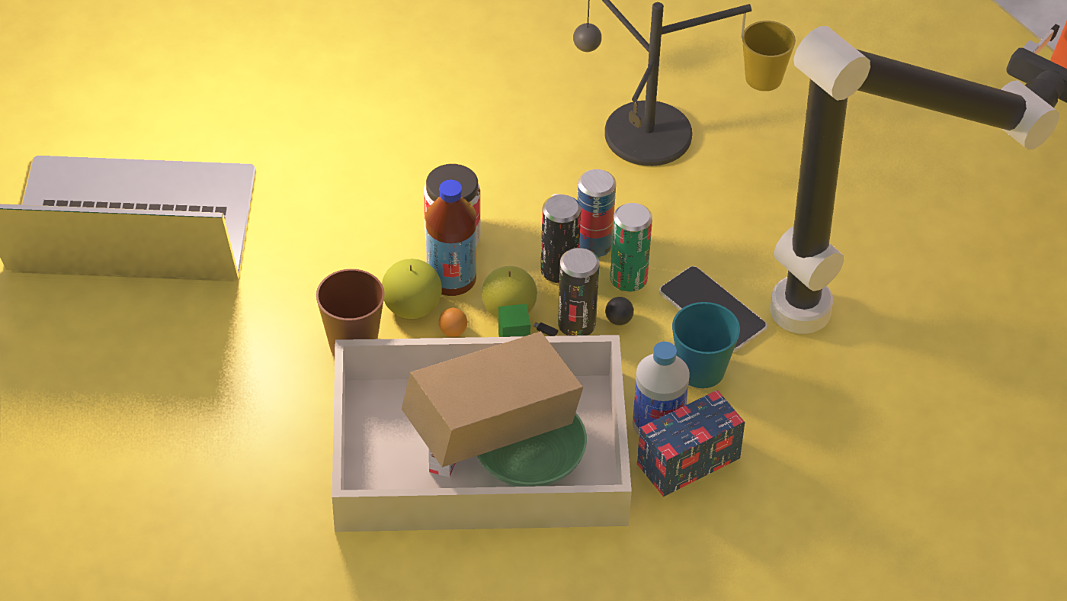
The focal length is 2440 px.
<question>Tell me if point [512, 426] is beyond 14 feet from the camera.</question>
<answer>nope</answer>
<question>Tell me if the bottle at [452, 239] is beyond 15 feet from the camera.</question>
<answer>nope</answer>
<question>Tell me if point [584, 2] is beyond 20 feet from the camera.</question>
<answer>nope</answer>
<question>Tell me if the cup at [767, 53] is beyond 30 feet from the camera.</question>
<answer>nope</answer>
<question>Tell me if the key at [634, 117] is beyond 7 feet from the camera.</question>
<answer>yep</answer>
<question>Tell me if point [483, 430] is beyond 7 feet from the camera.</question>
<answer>yep</answer>
